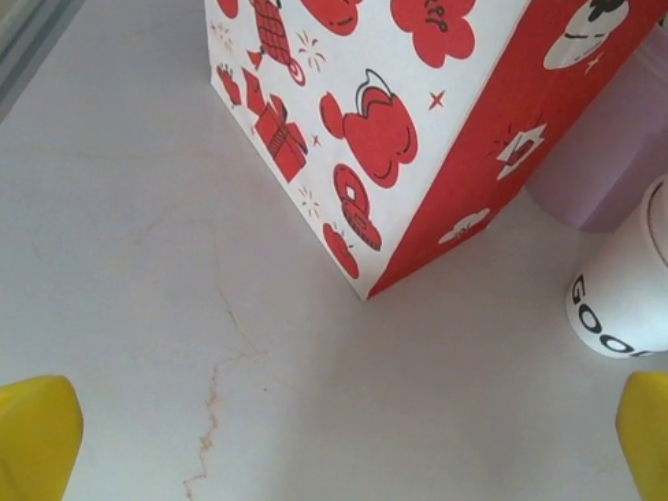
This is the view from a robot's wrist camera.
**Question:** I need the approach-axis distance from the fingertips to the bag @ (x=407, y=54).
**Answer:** About 0.14 m.

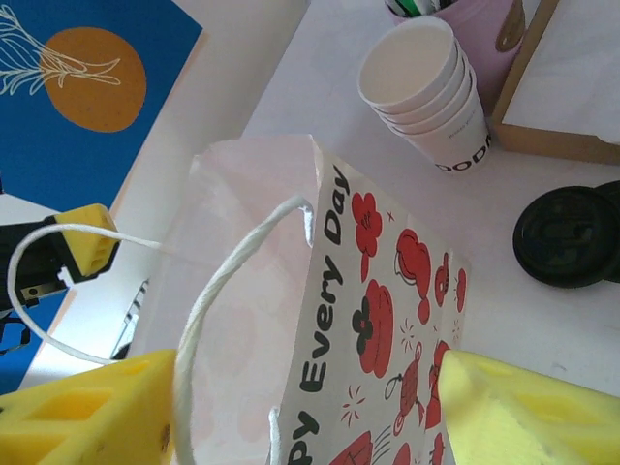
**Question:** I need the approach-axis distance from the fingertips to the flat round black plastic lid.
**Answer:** About 0.21 m.

